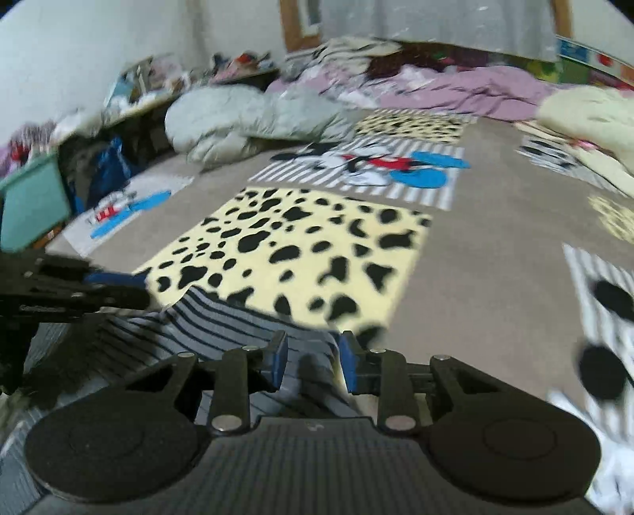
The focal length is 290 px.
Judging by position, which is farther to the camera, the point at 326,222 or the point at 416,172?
the point at 416,172

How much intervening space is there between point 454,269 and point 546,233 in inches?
6.05

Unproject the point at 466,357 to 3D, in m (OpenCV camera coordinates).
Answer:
(0.108, 0.063, 0.182)

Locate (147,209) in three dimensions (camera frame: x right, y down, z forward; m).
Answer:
(-0.315, -0.112, 0.493)

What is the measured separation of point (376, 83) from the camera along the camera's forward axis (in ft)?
2.981

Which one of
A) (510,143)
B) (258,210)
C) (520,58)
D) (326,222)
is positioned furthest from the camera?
(520,58)

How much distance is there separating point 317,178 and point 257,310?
29.0 centimetres

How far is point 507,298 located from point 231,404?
239 mm

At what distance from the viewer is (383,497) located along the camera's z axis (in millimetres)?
37

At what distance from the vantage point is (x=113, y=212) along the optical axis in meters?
0.535

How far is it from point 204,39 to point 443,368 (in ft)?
7.688

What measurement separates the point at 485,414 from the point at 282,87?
4.389 feet

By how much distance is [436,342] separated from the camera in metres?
0.197

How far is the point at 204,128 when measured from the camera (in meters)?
0.582

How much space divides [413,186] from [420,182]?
19 millimetres

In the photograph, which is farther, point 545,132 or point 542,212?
point 545,132

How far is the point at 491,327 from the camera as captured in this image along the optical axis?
0.642 ft

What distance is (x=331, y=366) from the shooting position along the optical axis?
7.00 inches

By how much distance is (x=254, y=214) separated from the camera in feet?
1.306

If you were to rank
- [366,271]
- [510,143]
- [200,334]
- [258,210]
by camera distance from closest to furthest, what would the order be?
[200,334] < [366,271] < [258,210] < [510,143]

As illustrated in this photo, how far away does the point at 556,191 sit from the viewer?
0.340 meters

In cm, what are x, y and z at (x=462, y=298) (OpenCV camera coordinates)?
(12.4, 2.6, 22.3)

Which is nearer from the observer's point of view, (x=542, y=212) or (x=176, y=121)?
(x=542, y=212)
